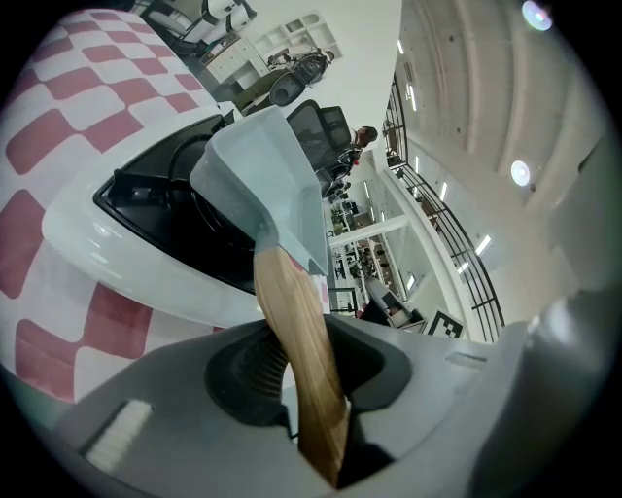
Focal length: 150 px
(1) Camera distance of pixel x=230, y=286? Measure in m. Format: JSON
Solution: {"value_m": 0.131}
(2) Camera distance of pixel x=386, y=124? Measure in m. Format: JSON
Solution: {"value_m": 3.834}
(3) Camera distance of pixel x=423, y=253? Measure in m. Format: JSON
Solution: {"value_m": 3.311}
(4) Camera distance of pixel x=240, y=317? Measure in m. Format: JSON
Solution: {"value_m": 0.142}
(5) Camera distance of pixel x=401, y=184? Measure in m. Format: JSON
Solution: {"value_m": 4.203}
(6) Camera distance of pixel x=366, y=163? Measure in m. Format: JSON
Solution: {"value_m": 5.690}
